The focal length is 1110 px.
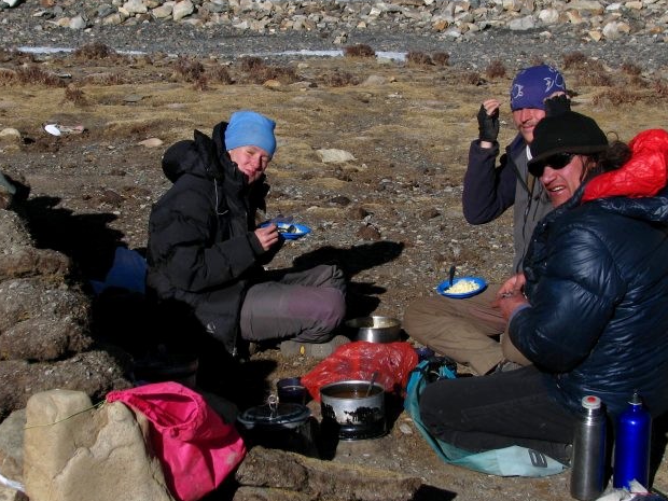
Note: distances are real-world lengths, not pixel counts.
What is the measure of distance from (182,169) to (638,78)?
511 inches

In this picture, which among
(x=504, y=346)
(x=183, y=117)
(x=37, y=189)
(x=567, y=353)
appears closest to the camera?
(x=567, y=353)

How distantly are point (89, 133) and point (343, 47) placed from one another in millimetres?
11514

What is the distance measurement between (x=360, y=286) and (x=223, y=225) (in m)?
2.02

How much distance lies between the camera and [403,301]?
23.8 ft

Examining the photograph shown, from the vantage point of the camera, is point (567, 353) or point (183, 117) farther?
point (183, 117)

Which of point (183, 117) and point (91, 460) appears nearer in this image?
point (91, 460)

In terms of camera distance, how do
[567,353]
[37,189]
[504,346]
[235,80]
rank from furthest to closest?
[235,80] → [37,189] → [504,346] → [567,353]

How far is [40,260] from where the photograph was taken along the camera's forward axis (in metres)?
4.84

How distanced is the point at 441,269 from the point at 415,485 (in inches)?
152

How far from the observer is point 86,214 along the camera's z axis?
9331 millimetres

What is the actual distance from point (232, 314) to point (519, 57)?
16833mm

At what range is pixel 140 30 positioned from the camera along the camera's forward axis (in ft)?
90.4

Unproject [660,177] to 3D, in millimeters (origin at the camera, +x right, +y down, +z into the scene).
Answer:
(1253, -281, 4226)

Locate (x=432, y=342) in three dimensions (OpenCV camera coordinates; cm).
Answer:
(53, 49, 593)

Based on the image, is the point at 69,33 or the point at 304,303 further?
the point at 69,33

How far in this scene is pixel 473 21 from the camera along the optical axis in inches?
1123

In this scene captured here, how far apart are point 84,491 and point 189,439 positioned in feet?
1.42

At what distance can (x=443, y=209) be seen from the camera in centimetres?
978

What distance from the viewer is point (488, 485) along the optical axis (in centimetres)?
470

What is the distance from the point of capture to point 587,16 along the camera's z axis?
94.3 feet

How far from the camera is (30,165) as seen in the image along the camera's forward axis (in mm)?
11358

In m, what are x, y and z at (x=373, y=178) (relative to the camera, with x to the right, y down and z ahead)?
(0.39, -0.72, 10.98)
